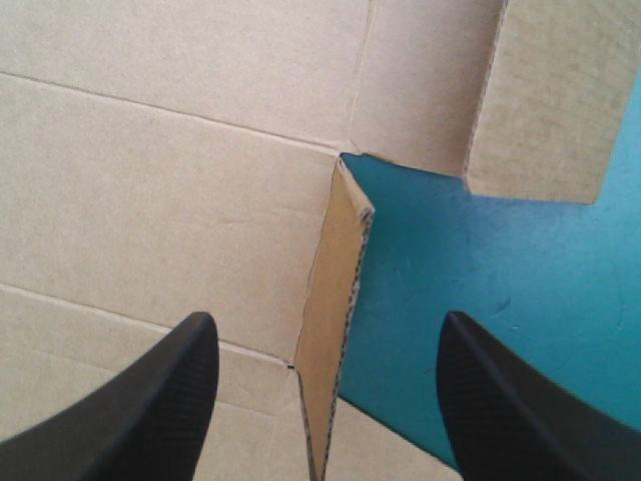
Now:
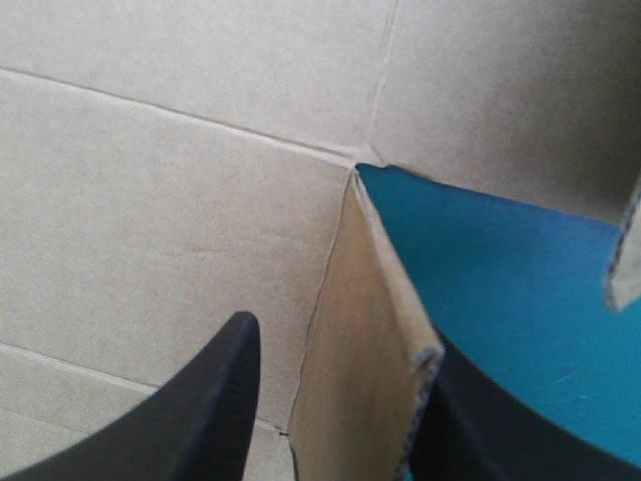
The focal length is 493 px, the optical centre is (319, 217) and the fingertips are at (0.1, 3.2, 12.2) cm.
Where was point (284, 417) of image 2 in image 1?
[291, 352]
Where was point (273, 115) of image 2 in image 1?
[282, 121]
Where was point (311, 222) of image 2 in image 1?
[310, 197]
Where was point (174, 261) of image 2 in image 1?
[210, 231]
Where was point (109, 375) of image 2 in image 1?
[157, 325]
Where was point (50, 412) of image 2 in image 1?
[109, 359]
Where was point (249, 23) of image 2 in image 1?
[266, 58]
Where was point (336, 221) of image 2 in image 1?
[327, 196]
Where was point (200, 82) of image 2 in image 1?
[232, 99]
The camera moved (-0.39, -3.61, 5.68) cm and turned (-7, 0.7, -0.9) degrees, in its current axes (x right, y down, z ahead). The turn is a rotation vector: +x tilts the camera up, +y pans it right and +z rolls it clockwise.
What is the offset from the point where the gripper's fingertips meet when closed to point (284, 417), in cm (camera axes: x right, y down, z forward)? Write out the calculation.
Same point in image 1: (291, 352)
Lens distortion: small
Without the rotation = (291, 352) rotated by (7, -0.7, 0.9) degrees = (284, 289)
Shift in y = 289 - 417 = -128 px
Pixels from centre = 289 - 217 = 72 px
Depth = (focal length * move down - pixels from centre * move ahead) / shift = (493 * (-3.61) - 72 * 5.68) / (-128) = (-1779.73 - 408.96) / (-128) = -2188.69 / (-128) = 17.1 cm
Right of the camera = (x - centre x) * depth / focal length = (284 - 319) * 17.1 / 493 = -1.2 cm
Down from the camera = (y - centre y) * depth / focal length = (417 - 217) * 17.1 / 493 = 6.9 cm
Offset = (right, down, depth) - fingertips = (-1.2, 6.9, 17.1) - (0.1, 3.2, 12.2) = (-1.3, 3.7, 4.9) cm
Between the fingers? no
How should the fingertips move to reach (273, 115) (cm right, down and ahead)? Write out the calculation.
Same point in image 1: (282, 121)
Lens distortion: small
Without the rotation = (282, 121) rotated by (7, -0.7, 0.9) degrees = (277, 56)
Shift in y = 56 - 115 = -59 px
Pixels from centre = 56 - 217 = -161 px
Depth = (focal length * move down - pixels from centre * move ahead) / shift = (493 * (-3.61) - (-161) * 5.68) / (-59) = (-1779.73 - (-914.48)) / (-59) = -865.25 / (-59) = 14.7 cm
Right of the camera = (x - centre x) * depth / focal length = (273 - 319) * 14.7 / 493 = -1.4 cm
Down from the camera = (y - centre y) * depth / focal length = (115 - 217) * 14.7 / 493 = -3.0 cm
Offset = (right, down, depth) - fingertips = (-1.4, -3.0, 14.7) - (0.1, 3.2, 12.2) = (-1.5, -6.2, 2.5) cm
Between the fingers? no
